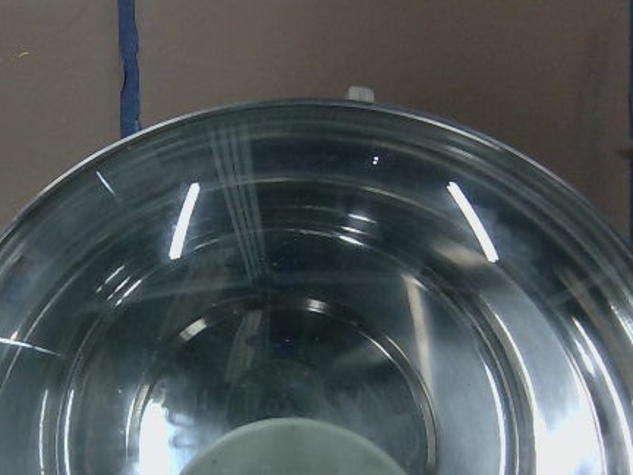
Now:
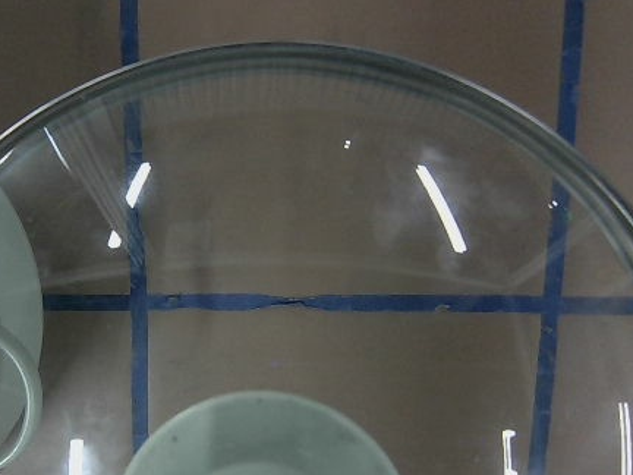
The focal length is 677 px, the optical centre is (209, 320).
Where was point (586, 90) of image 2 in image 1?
out of view
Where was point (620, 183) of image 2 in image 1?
out of view
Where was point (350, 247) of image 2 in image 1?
out of view
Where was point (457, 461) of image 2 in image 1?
out of view
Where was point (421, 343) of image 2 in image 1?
out of view
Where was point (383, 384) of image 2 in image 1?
out of view
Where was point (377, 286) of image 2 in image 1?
out of view
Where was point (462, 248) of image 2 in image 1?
out of view
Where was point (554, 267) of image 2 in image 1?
out of view
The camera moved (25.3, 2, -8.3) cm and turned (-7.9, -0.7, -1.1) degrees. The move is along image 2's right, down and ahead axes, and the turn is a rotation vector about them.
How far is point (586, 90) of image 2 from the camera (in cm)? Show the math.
In image 1: out of view, so can't triangulate
Depth by eye ≈ 35.7 cm
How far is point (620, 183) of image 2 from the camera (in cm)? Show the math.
In image 1: out of view, so can't triangulate
Depth by eye ≈ 36.4 cm
